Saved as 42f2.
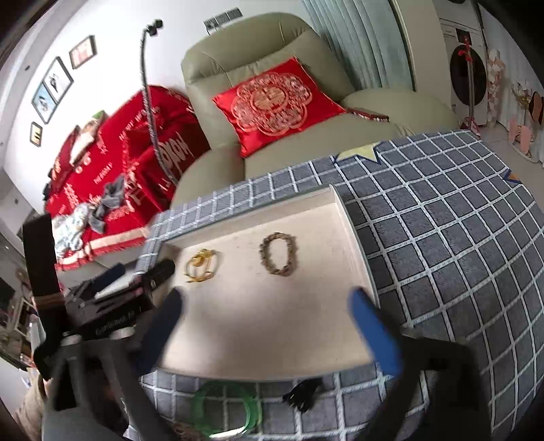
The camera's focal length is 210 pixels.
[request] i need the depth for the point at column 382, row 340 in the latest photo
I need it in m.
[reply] 0.069 m
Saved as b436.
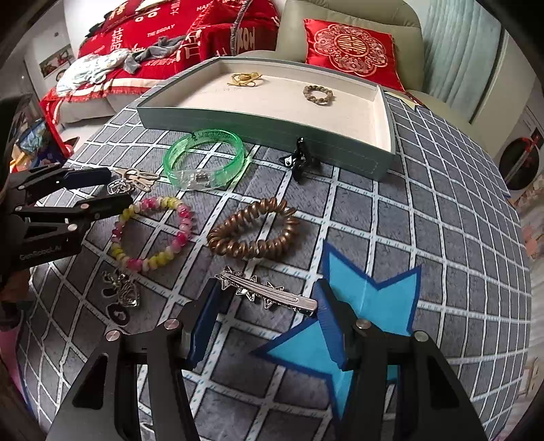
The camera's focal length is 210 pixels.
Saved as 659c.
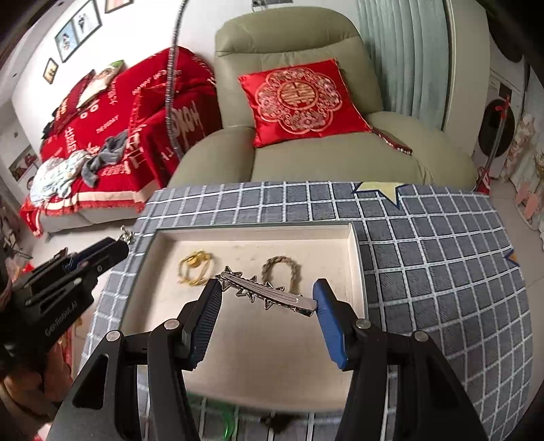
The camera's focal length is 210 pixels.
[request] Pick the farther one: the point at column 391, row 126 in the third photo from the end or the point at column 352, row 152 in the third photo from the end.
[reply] the point at column 391, row 126 in the third photo from the end
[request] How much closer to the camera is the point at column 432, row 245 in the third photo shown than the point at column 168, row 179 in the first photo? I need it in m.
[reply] 0.542 m
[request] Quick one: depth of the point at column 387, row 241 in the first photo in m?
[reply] 0.208 m
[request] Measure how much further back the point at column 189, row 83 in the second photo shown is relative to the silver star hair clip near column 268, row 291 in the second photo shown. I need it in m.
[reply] 0.132 m
